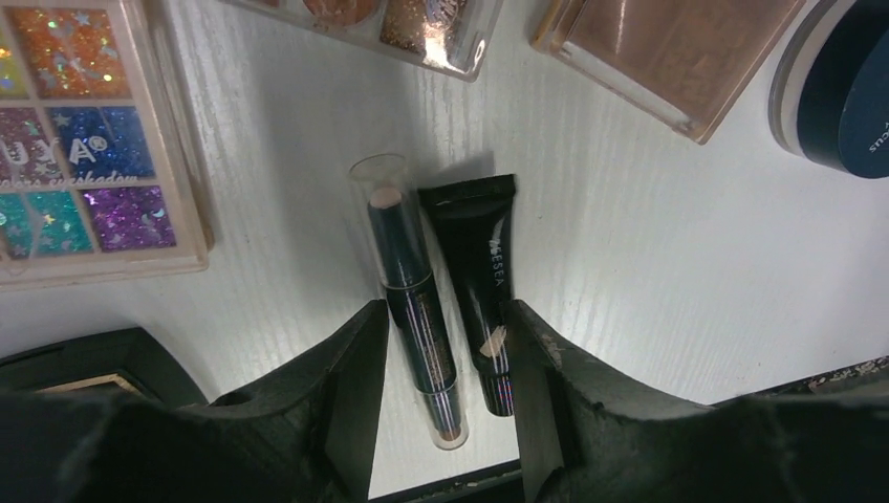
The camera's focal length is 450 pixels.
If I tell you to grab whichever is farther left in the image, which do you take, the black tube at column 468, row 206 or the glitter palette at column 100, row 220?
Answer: The glitter palette
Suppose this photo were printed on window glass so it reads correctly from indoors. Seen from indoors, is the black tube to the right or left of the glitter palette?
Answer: Right
